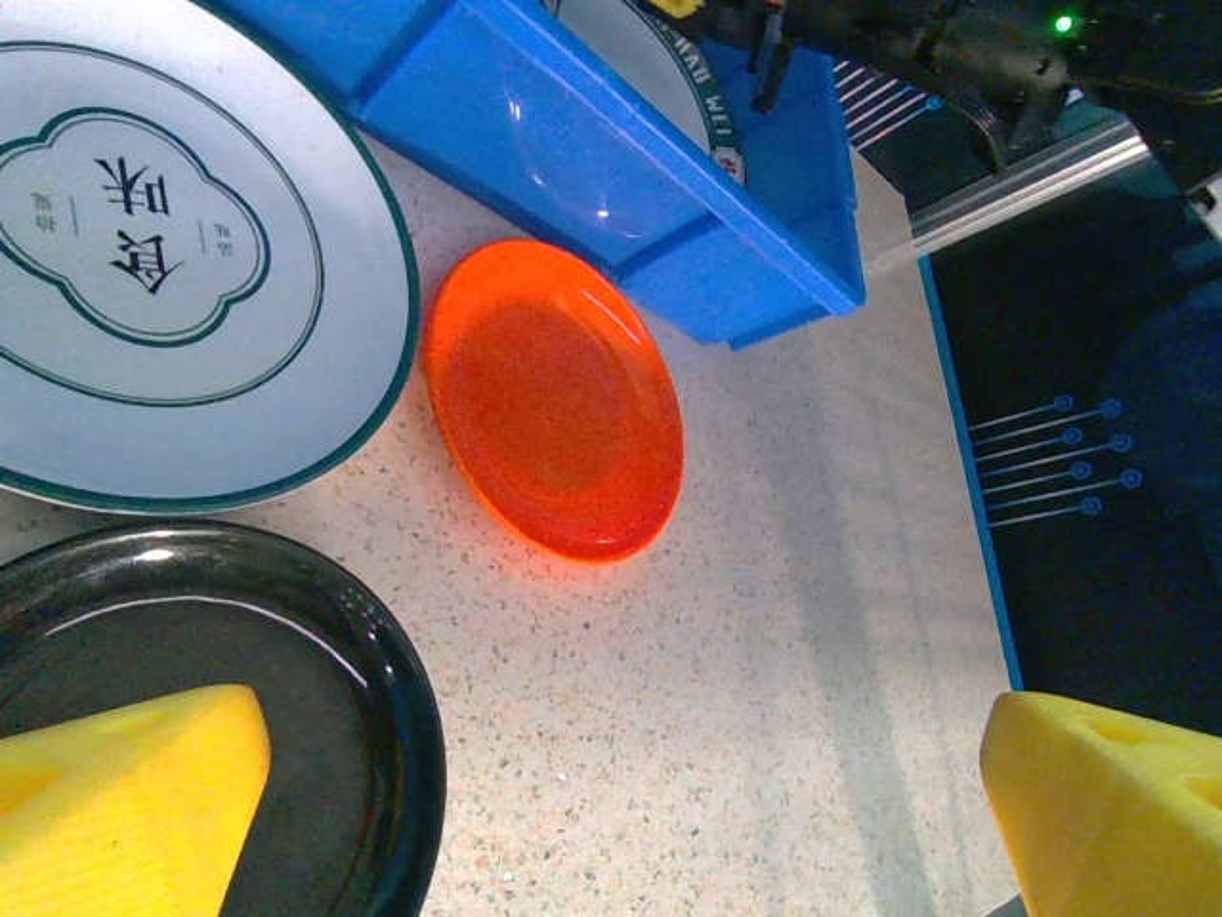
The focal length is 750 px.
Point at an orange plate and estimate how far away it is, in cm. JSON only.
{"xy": [548, 381], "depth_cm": 34.4}
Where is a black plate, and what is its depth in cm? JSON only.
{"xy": [125, 616], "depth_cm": 19.5}
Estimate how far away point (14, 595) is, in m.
0.17
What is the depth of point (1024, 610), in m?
0.75
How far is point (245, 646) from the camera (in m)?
0.22
